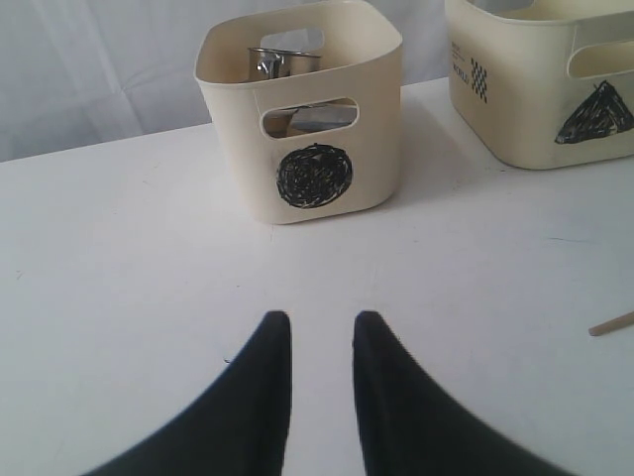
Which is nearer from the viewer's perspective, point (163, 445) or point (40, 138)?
point (163, 445)

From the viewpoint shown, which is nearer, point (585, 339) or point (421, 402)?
point (421, 402)

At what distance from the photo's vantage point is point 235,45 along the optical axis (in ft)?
1.869

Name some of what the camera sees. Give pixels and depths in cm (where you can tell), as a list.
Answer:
- circle bin [308,130]
- steel mug [282,61]: 50.8 cm
- triangle bin [555,89]: 42.3 cm

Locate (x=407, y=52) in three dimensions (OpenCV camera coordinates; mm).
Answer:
(141, -251, 749)

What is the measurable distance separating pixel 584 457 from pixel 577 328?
0.095 meters

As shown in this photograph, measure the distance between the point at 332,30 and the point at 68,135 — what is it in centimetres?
44.3

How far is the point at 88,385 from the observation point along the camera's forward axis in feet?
1.119

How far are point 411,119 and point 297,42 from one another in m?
0.180

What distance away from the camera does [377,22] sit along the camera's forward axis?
1.638ft

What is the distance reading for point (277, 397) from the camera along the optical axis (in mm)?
109

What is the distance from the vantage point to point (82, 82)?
2.342 feet

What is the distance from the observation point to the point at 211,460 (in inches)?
2.45

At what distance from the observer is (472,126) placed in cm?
56.8

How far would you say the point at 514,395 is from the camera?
290 millimetres

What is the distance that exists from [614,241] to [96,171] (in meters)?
0.584

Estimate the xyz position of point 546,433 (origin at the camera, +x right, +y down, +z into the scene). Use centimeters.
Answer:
(12.5, 11.8, 26.7)

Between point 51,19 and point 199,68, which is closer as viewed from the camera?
point 199,68
